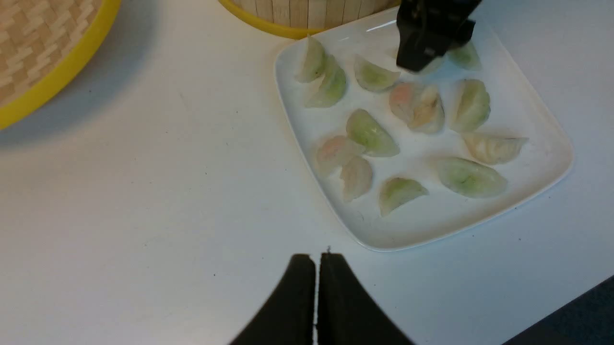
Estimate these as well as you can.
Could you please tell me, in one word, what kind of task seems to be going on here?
Cooking

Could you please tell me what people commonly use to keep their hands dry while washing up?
Rubber gloves

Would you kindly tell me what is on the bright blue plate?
The plate is actually white rather than bright blue, and it holds several dumpling-like pieces.

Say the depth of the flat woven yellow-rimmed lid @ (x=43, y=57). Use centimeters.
37.7

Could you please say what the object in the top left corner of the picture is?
It is a round, woven item with a yellow rim, which looks like the lid of a bamboo steamer.

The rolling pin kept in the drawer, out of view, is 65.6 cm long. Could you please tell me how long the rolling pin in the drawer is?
65.6 cm

